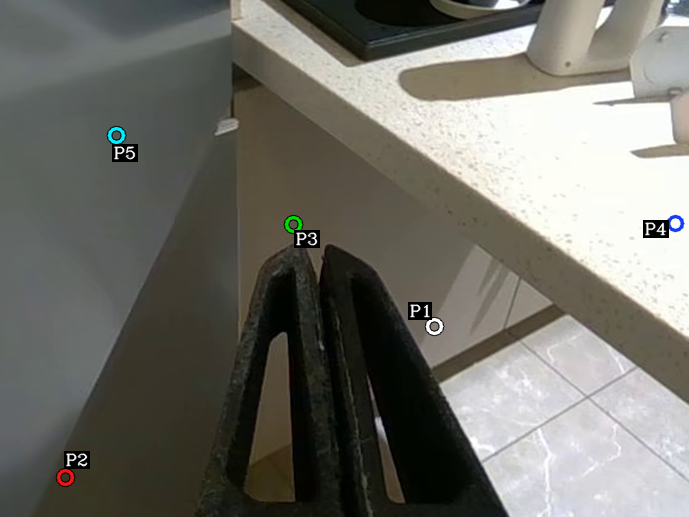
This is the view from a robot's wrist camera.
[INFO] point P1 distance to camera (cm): 137.0
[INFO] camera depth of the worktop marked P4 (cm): 54.4
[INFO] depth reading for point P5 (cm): 63.9
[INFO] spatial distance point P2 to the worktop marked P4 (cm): 67.9
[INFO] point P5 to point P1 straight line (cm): 84.2
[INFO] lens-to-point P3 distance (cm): 96.4
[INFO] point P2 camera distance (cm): 84.1
